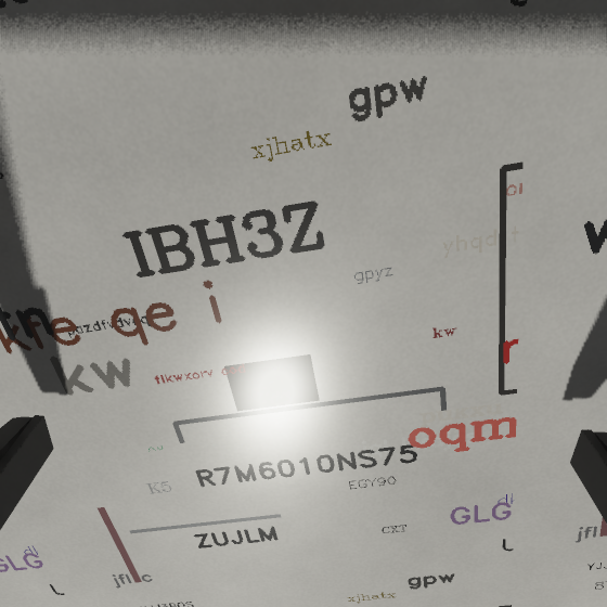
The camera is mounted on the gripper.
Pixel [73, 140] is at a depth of 3 in.
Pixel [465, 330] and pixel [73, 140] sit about 3 in from each other.
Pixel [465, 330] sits 4 in from the camera.
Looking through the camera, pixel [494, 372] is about 4 in away.
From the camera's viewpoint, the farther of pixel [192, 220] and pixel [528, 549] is pixel [528, 549].
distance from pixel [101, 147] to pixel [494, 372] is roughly 3 in
